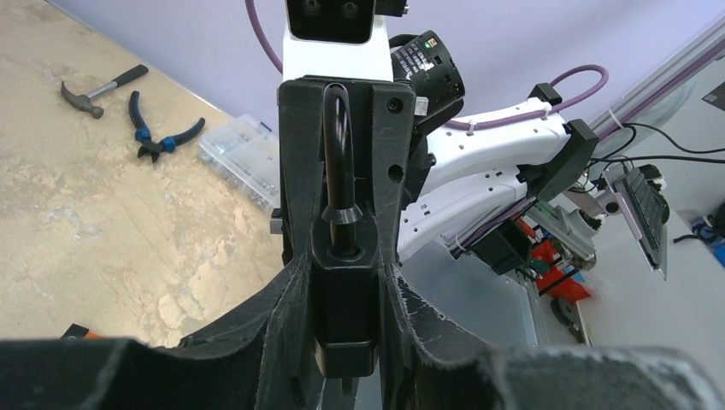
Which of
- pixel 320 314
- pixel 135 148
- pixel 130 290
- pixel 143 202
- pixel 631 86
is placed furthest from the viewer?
pixel 631 86

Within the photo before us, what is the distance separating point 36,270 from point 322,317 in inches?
16.81

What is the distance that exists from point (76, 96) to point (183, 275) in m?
0.315

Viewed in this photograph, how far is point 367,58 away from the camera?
0.192 meters

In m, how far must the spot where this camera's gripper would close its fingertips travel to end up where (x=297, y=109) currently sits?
0.080

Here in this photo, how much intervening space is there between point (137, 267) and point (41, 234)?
102 mm

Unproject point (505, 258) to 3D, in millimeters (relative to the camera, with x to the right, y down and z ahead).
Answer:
(328, 120, 876)

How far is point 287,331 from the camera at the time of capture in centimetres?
8.2

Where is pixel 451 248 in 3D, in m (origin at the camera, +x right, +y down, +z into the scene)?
(0.195, 0.096, 0.861)

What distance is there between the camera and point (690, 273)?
7.100 ft

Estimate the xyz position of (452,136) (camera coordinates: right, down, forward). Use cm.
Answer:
(8.3, -7.1, 36.3)

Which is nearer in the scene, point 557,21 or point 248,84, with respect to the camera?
point 557,21

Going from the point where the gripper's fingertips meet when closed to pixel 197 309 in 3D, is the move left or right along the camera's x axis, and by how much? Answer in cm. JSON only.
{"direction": "left", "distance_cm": 20.6}

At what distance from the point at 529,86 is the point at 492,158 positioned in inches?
13.01

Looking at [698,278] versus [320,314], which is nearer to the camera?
[320,314]

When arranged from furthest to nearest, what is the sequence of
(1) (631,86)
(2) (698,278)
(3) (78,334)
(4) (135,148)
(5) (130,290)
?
(2) (698,278)
(1) (631,86)
(4) (135,148)
(5) (130,290)
(3) (78,334)

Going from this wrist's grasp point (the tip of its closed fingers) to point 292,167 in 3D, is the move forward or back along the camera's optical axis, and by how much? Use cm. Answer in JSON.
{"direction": "forward", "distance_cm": 2.3}

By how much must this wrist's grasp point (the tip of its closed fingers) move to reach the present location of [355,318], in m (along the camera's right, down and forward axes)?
(0.004, 0.013, -0.024)

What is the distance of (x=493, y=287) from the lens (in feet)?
2.884

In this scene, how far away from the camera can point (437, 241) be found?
2.813 feet

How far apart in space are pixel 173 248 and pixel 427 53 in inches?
16.27

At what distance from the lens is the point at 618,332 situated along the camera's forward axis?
238.1 cm

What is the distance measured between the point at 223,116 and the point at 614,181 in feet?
2.325

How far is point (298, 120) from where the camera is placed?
174mm

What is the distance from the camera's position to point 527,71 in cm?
61.5

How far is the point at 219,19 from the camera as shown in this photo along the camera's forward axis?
0.649 m
